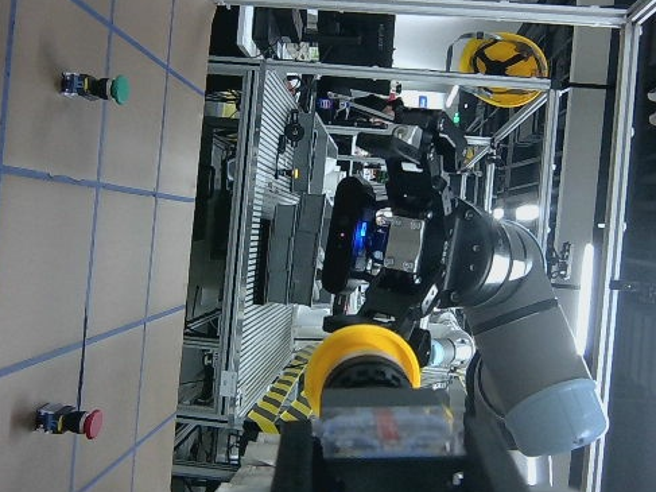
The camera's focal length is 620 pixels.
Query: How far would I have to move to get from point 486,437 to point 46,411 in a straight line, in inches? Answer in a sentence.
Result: In the real scene, point 486,437 and point 46,411 are separated by 33.2 in, point to point.
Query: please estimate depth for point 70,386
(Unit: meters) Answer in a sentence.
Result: The camera is separated from point 70,386 by 0.929 m.
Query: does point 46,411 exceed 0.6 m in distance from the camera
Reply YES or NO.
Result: YES
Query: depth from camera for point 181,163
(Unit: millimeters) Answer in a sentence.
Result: Measured from the camera, point 181,163 is 1301 mm away.
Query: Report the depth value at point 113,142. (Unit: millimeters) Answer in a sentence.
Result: From the lens, point 113,142 is about 987 mm away.
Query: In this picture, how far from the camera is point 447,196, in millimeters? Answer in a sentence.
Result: From the lens, point 447,196 is about 324 mm away.
